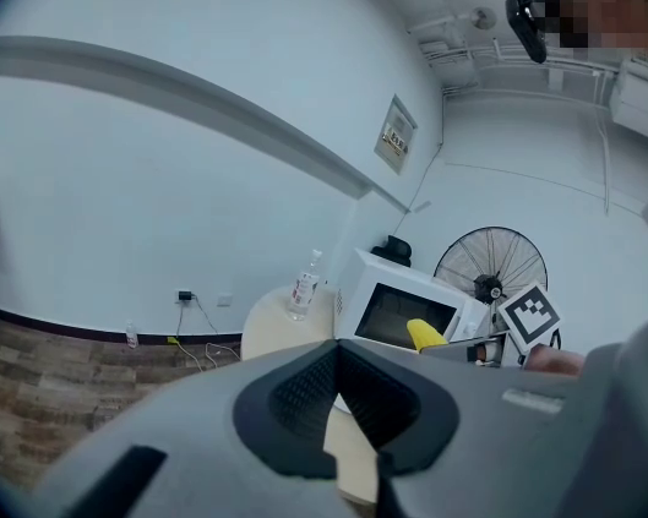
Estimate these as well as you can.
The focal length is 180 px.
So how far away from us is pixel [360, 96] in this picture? 96.7 cm
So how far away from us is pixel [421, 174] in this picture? 171.0 cm
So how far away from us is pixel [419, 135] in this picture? 146.2 cm
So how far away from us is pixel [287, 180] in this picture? 110.1 cm
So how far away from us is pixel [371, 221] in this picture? 157.9 cm
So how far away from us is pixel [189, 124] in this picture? 66.6 cm
